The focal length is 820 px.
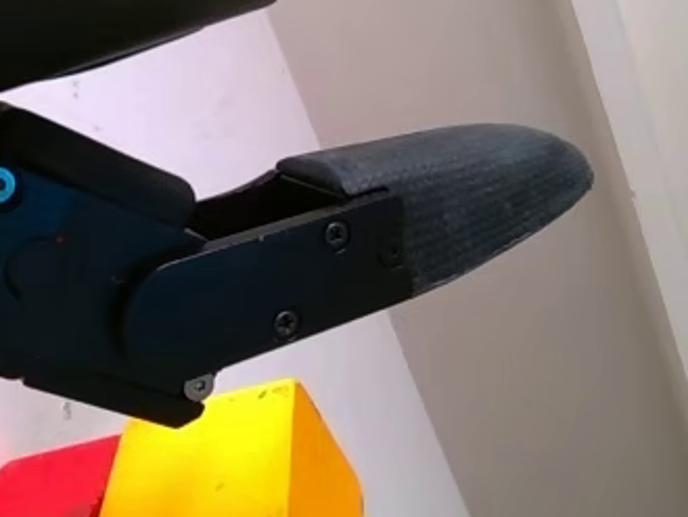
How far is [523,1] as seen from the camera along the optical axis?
1.624 feet

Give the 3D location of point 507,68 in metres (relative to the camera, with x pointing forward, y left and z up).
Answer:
(0.513, -0.099, 0.117)

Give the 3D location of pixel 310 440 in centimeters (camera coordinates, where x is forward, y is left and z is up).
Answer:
(16.9, 0.7, -3.6)

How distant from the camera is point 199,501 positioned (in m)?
0.155

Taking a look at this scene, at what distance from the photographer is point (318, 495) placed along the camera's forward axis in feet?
0.537

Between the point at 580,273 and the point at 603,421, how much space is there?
119 mm

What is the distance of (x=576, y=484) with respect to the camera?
0.643 metres

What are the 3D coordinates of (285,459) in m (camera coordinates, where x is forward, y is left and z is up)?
(0.156, 0.011, -0.037)

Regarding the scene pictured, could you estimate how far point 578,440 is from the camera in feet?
2.057

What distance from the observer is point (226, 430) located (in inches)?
6.59

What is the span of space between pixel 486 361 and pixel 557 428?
76mm

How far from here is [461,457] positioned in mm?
632

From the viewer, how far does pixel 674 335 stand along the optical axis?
1.901 feet

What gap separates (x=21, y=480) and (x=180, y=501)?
52 mm

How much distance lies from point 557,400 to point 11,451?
0.474 m

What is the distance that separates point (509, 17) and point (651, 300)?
0.697 feet

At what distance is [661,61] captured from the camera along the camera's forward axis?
1.782ft
